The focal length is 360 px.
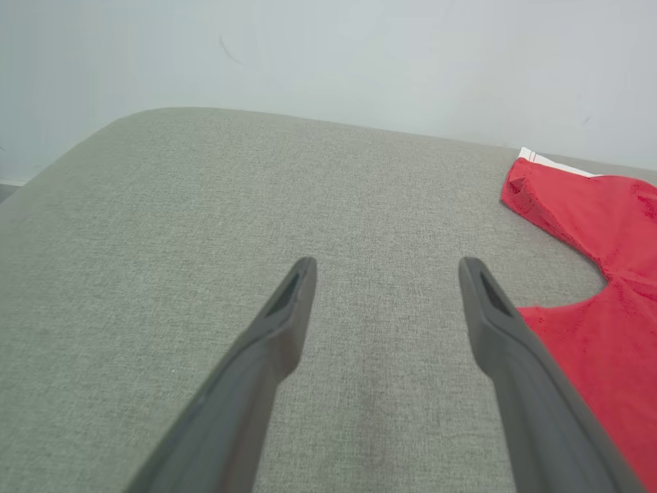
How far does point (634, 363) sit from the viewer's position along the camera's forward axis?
178 mm

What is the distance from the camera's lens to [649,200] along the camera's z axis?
0.278 metres

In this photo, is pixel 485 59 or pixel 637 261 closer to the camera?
pixel 637 261

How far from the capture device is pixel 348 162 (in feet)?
1.055

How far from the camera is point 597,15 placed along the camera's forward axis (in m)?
0.419

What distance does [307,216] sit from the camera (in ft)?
0.851

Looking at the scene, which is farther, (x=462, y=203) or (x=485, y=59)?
(x=485, y=59)

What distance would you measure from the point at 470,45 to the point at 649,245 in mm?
365

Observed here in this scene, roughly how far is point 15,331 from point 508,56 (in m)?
0.585

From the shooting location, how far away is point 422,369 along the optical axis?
7.11 inches

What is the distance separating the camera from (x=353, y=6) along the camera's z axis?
45.8 cm

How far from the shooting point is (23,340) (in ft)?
0.655

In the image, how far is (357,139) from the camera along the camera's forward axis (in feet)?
1.209

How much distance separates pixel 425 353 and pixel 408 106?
0.450 metres

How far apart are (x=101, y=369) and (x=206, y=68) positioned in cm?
47.9

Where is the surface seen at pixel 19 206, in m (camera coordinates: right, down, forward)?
(-0.222, -0.029, 0.285)

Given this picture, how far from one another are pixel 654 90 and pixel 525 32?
0.238 m

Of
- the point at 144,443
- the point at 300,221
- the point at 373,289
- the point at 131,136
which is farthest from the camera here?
the point at 131,136

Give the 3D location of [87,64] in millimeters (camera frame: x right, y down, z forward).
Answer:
(-349, -266, 555)

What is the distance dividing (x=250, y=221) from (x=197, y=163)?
3.72 inches

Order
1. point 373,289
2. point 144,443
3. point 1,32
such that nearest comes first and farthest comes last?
point 144,443
point 373,289
point 1,32

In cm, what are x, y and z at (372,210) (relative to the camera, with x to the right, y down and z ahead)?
(3.3, -2.7, 26.7)

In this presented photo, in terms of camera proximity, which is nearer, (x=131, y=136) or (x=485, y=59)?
(x=131, y=136)
